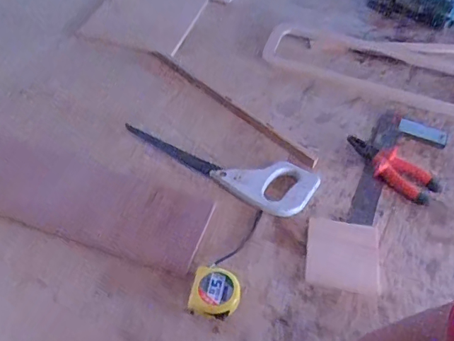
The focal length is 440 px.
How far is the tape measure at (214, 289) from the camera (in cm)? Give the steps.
Endpoints: (190, 288), (240, 298)
Real size ≈ 7.0 cm
Size in the image = √((240 − 190)² + (298 − 288)²) = 51 px
Depth = focal length × real size / size in the image = 440 × 7.0 / 51 = 60.4 cm
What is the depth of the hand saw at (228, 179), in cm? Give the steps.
Endpoints: (127, 123), (308, 202)
Real size ≈ 33.2 cm
Size in the image = √((308 − 127)² + (202 − 123)²) = 197 px
Depth = focal length × real size / size in the image = 440 × 33.2 / 197 = 74.2 cm
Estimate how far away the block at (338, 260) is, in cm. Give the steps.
Endpoints: (343, 222), (343, 290)
Real size ≈ 10.4 cm
Size in the image = 290 − 222 = 68 px
Depth = focal length × real size / size in the image = 440 × 10.4 / 68 = 67.3 cm
